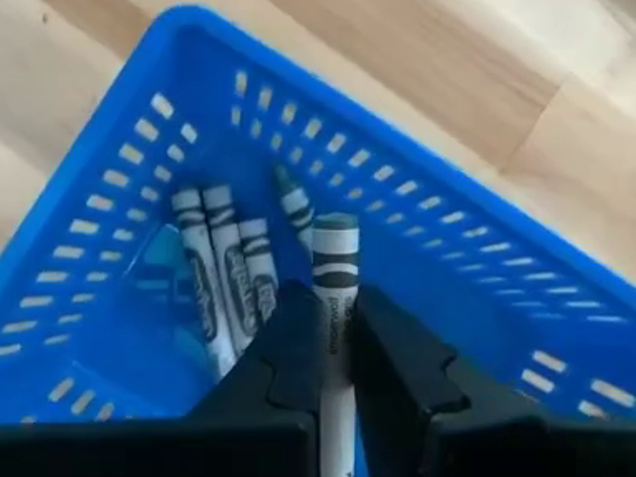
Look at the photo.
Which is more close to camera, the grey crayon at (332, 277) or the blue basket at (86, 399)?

the grey crayon

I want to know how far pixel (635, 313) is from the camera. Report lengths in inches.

about 5.2 in

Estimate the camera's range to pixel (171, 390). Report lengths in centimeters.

about 16.9 cm

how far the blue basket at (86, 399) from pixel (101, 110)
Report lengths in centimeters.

about 9.3 cm

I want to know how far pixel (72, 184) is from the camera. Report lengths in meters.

about 0.111 m

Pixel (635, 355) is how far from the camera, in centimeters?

about 14.3 cm

